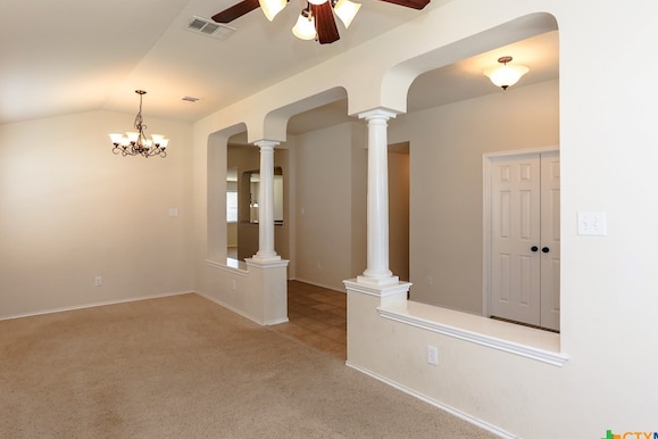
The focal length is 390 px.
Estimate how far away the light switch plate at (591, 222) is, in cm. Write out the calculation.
Endpoints: (577, 223), (606, 223)
Actual size ≈ 14.3 cm
Apparent size = 606 - 577 = 29 px
Depth = focal length · actual size / apparent size = 390 · 14.3 / 29 = 192.3 cm
